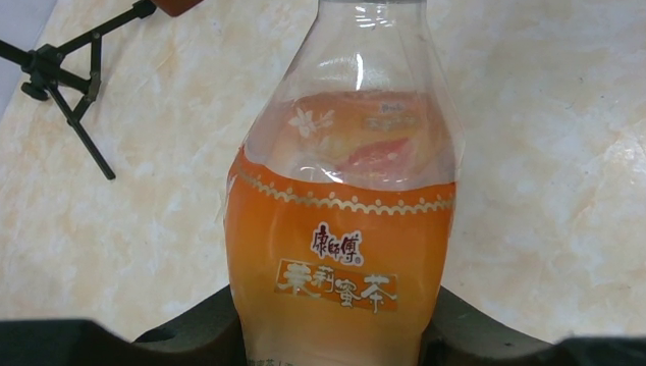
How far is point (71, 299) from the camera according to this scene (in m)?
0.423

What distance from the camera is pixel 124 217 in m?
0.415

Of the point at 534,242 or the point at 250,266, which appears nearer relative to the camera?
the point at 250,266

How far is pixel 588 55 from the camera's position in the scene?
0.858 feet

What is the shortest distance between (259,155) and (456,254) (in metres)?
0.210

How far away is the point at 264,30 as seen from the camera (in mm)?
391

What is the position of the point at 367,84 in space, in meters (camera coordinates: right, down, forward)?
(0.009, -0.020, 0.088)

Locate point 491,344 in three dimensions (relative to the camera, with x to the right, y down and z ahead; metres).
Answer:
(0.029, 0.027, 0.073)

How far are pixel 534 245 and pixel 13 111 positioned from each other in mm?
608

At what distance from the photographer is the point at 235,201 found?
0.295 feet

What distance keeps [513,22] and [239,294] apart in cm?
27.7

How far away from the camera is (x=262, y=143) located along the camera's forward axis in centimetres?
9.0

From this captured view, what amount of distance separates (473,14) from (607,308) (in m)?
0.203

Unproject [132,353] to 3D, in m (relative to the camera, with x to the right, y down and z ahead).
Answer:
(-0.019, 0.017, 0.044)

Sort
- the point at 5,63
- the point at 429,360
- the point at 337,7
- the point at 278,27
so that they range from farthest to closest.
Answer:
the point at 5,63 > the point at 278,27 > the point at 337,7 > the point at 429,360

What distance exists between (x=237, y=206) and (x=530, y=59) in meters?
0.254

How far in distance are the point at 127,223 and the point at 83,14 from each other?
29.1 cm

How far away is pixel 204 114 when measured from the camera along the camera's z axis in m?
0.399

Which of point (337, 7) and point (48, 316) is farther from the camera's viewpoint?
point (48, 316)

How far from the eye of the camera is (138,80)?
1.496ft

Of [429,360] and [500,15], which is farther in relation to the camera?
[500,15]

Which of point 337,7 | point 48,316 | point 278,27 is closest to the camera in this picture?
point 337,7

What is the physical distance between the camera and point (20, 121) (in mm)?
543
